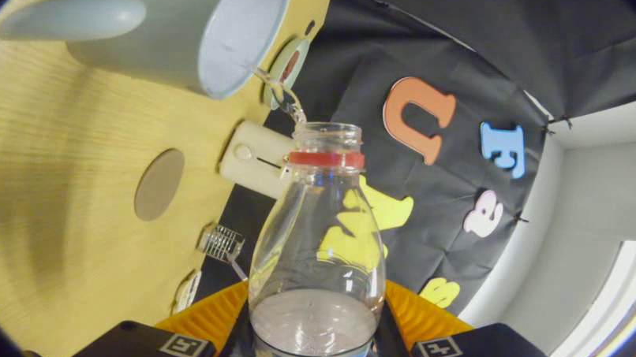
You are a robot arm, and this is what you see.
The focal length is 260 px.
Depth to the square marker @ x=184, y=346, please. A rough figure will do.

0.06 meters

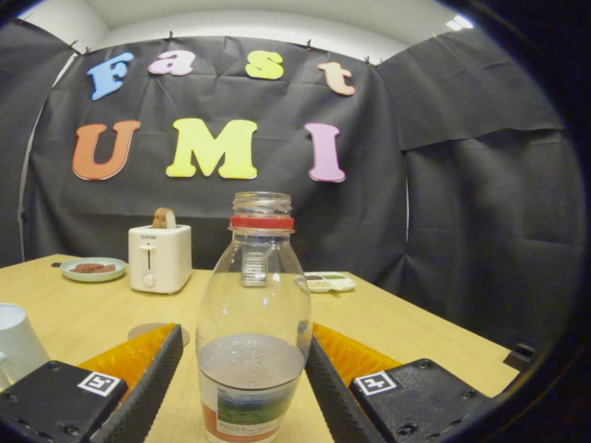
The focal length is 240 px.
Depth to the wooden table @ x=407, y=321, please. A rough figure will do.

0.40 meters

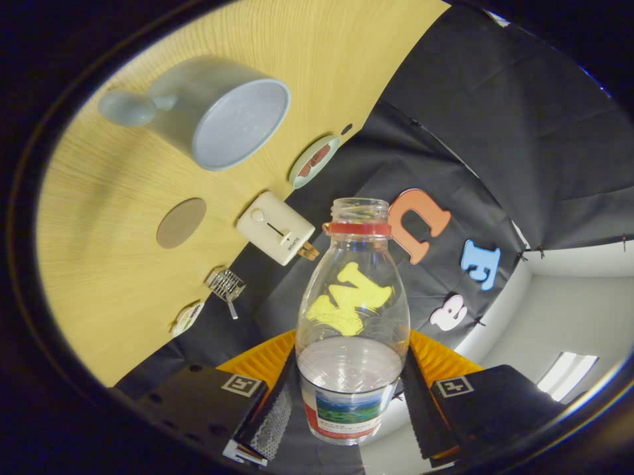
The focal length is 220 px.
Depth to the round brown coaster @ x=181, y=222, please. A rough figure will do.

0.31 meters

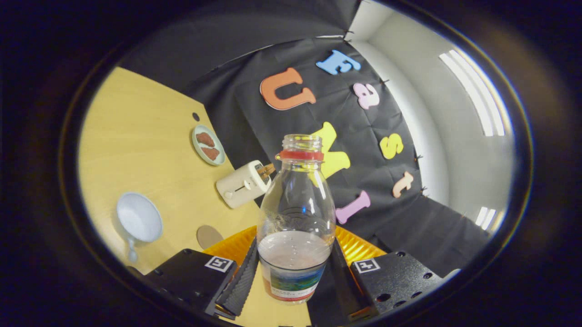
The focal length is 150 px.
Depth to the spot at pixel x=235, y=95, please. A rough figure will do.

0.75 meters

